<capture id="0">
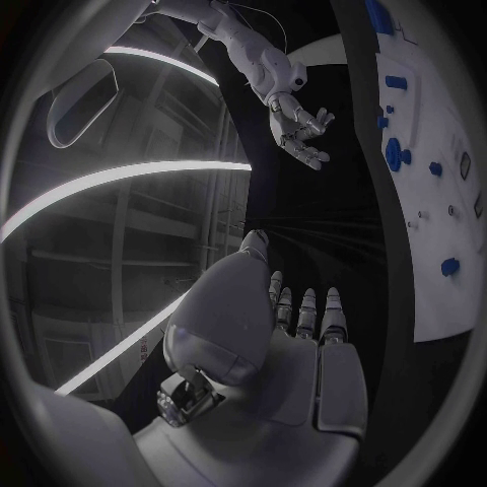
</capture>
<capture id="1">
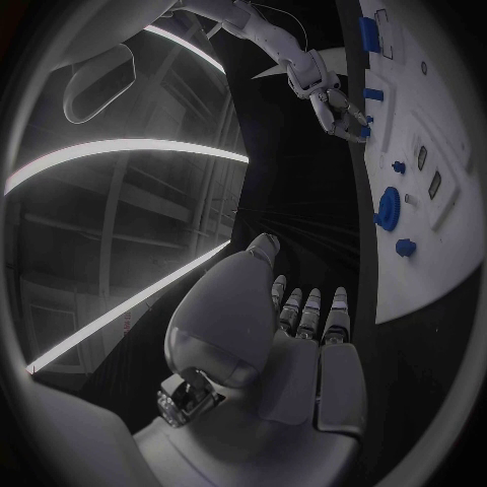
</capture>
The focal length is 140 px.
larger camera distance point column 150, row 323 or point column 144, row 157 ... Point column 144, row 157.
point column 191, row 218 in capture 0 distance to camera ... 9 ft.
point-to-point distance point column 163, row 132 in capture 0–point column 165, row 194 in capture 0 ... 3 ft.
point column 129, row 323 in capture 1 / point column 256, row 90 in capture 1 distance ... 10 ft.
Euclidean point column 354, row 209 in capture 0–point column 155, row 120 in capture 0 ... 10 ft.
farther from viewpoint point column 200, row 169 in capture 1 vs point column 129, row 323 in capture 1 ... Point column 200, row 169 in capture 1.
